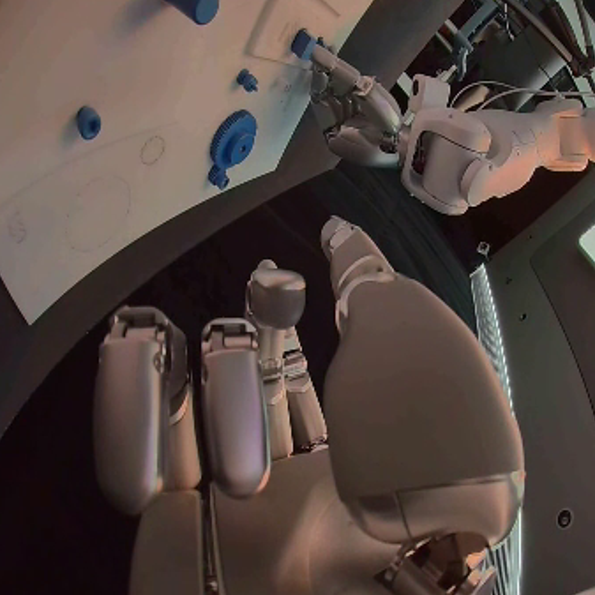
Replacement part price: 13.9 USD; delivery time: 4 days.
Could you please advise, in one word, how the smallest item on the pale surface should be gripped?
Gently
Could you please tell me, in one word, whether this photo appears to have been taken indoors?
Yes
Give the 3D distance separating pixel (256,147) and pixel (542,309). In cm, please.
209.9 centimeters.
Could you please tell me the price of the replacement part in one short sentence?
The replacement part costs 13.9 USD.
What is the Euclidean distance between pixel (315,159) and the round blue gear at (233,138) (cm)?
36.8 centimeters.
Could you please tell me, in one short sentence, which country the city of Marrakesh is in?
Marrakesh is in Morocco.
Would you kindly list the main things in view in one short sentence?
In view are a metallic robot hand, another robotic arm and hand, and several blue parts, including a gear, on a pale surface.
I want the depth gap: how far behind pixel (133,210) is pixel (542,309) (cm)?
98.4 centimeters.
